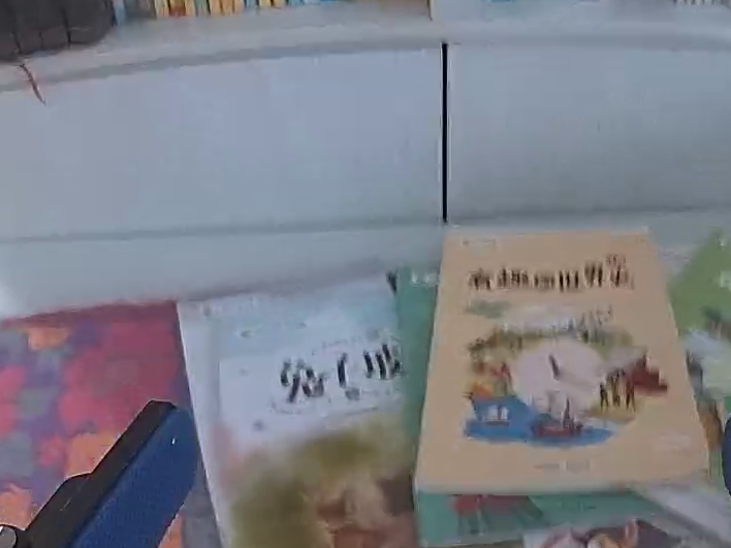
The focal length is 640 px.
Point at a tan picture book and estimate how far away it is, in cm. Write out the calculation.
Pixel: (554, 377)
Edge pixels: (430, 365), (685, 359)
Size in pixels = sqrt((685 - 430)^2 + (365 - 359)^2) = 255 px
Actual size ≈ 17.0 cm
Depth = focal length * actual size / size in pixels = 640 * 17.0 / 255 = 42.7 cm
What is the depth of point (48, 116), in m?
0.444
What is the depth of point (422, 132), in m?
0.469
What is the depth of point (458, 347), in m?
0.421
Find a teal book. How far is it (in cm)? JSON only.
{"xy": [446, 521], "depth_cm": 32.5}
